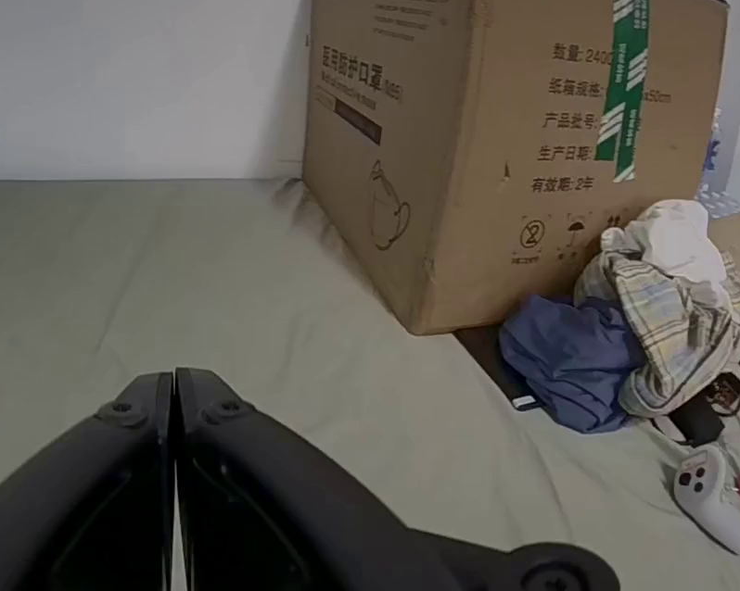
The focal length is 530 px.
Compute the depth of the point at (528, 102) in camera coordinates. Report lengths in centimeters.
59.7 cm
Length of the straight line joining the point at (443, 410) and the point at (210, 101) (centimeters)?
80.7 cm
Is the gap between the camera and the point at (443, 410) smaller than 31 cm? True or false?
False
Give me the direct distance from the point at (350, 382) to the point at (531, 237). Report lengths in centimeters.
30.5 cm
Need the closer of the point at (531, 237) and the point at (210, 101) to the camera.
The point at (531, 237)
